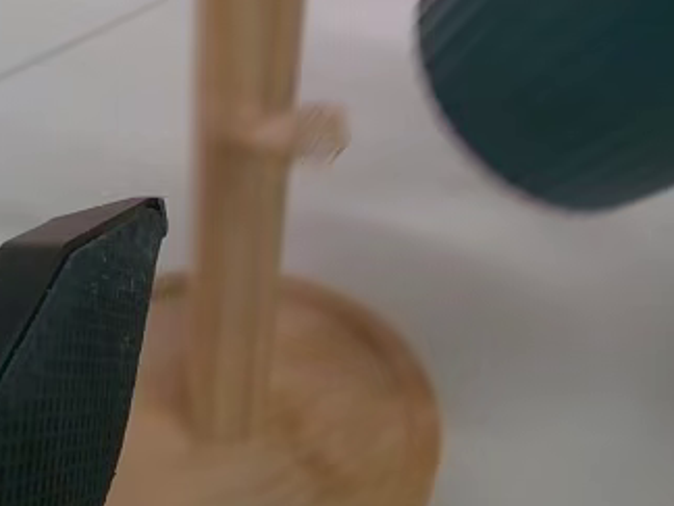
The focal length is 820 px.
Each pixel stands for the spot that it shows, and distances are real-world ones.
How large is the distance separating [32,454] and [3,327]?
0.035 ft

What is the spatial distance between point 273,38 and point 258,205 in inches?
1.49

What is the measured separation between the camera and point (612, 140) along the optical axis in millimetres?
150

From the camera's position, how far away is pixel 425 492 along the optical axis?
0.736ft

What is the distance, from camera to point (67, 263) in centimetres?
7.6

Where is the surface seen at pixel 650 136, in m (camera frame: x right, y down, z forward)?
(0.057, -0.021, 0.146)

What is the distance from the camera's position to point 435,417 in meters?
0.240

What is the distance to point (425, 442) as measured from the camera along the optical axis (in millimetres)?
235

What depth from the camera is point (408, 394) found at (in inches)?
9.71

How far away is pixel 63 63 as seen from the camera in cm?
39.8

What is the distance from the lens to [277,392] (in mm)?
254

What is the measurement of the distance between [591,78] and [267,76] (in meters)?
0.066

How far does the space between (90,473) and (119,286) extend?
0.019 metres

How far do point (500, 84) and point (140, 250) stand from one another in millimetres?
85

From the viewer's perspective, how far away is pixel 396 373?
0.829ft

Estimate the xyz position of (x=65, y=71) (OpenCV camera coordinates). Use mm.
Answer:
(-130, -87, 392)

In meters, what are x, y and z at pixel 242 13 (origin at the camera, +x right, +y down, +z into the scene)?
(-0.019, -0.047, 0.159)
